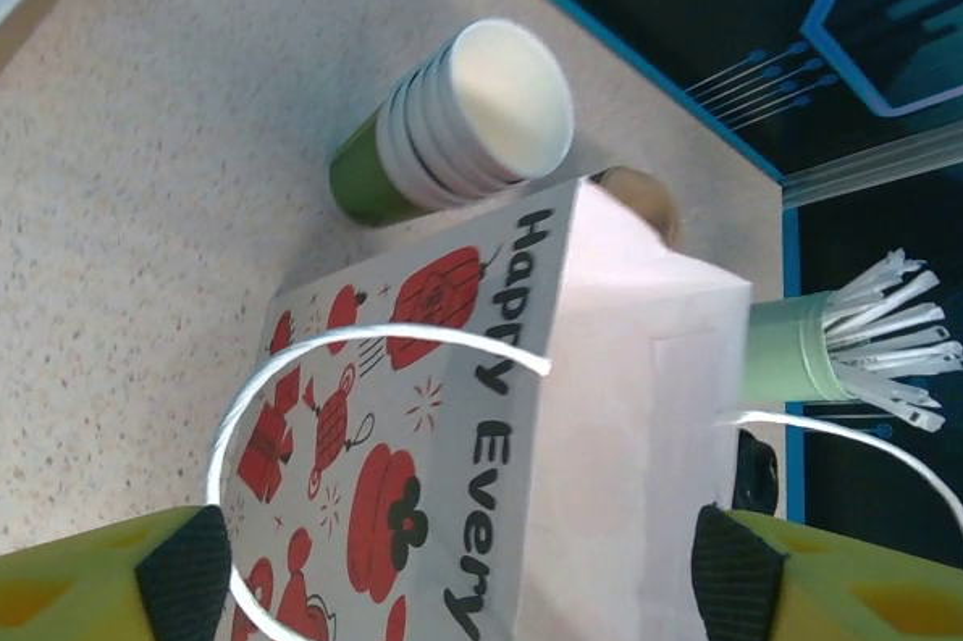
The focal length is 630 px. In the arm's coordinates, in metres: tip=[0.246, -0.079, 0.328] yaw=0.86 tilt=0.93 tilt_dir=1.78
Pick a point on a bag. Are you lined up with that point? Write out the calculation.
Bag: pixel (437, 504)
Spot straight below the gripper: (90, 471)
Gap right in the picture ≈ 0.071 m
Gap up in the picture ≈ -0.005 m
Picture right, in the arm's axes = (cos(yaw), sin(yaw)) = (cos(0.86), sin(0.86)) = (0.652, 0.758)
Picture up, in the arm's axes = (-sin(yaw), cos(yaw)) = (-0.758, 0.652)
Move = gap right × picture right + gap up × picture up = 0.071 × (0.652, 0.758) + (-0.005) × (-0.758, 0.652) = (0.050, 0.051) m
New position = tip + move = (0.246, -0.079) + (0.050, 0.051) = (0.296, -0.028) m
Length of the move = √(0.050² + 0.051²) = 0.071 m
Lined up (within 0.02 m)? 0.071 ≥ 0.02, so no
